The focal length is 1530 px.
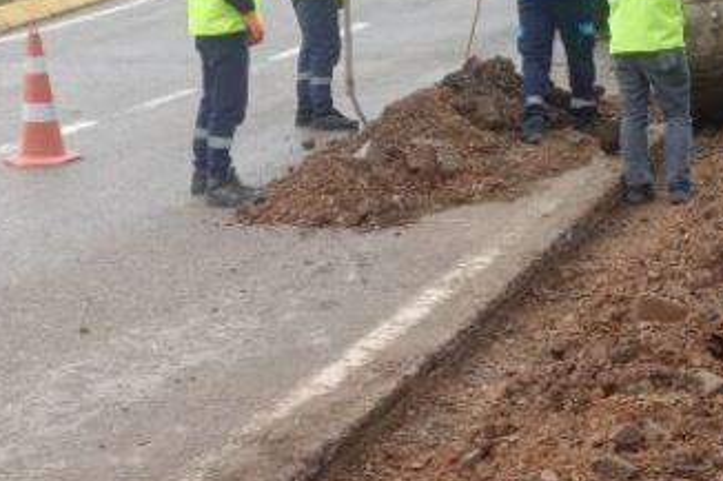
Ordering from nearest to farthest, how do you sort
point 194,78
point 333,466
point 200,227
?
1. point 333,466
2. point 200,227
3. point 194,78

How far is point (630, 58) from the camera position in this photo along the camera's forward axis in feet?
27.4

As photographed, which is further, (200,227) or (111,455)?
(200,227)

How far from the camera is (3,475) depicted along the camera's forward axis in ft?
15.8

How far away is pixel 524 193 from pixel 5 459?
13.4 feet

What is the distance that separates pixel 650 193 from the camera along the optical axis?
8.59 m

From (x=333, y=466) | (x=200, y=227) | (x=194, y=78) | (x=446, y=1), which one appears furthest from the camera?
(x=446, y=1)

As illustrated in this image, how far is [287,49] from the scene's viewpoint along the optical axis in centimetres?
1463

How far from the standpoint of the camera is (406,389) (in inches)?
215

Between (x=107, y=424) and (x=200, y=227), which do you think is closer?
(x=107, y=424)

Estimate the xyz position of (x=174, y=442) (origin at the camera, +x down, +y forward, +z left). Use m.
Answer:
(0.66, 5.06, 0.61)

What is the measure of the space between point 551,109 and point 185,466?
18.7 ft

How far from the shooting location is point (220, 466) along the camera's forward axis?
4770 millimetres

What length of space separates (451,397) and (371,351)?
1.30 feet

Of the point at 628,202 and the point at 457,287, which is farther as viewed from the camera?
the point at 628,202

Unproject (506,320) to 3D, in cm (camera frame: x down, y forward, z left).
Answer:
(34, 652, -62)

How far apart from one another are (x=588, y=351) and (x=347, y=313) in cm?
121

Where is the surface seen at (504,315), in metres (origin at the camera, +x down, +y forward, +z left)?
(0.32, 6.54, -0.61)

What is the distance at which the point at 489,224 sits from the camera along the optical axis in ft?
25.4

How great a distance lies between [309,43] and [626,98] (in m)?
2.77

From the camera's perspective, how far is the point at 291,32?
15944 millimetres

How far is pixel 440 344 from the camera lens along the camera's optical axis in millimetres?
5847

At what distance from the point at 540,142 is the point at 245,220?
2.20 m
